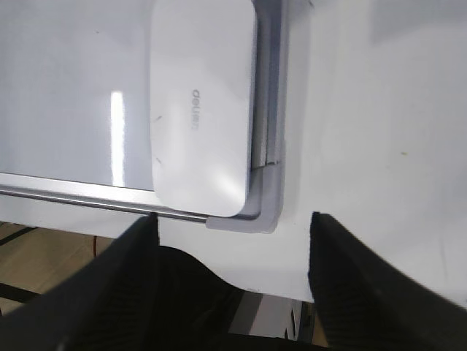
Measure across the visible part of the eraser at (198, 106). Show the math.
Real size ≈ 6.3 cm
Edge pixels: (150, 104), (252, 109)
Apparent size = √((252 - 150)² + (109 - 104)²) = 102 px
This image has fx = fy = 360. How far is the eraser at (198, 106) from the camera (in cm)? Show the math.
Depth = focal length · real size / apparent size = 360 · 6.3 / 102 = 22.2 cm
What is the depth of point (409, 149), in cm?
22.4
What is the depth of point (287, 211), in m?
0.25
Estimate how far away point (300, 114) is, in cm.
23.6
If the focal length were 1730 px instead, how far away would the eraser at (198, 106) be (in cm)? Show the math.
Depth = focal length · real size / apparent size = 1730 · 6.3 / 102 = 106.9 cm
